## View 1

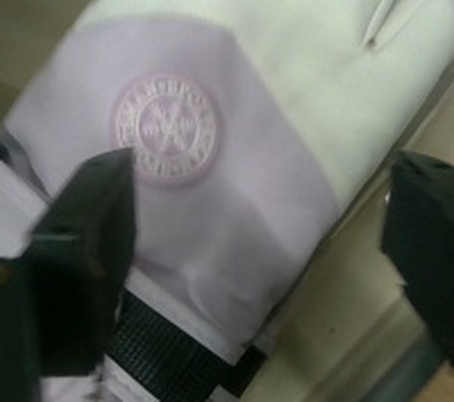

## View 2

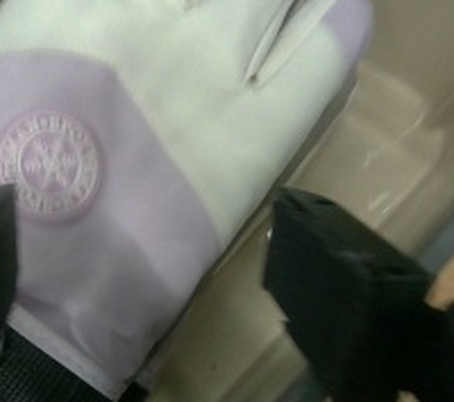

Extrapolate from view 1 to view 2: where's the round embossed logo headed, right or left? Left
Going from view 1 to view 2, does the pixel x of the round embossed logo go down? Yes
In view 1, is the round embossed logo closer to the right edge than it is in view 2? Yes
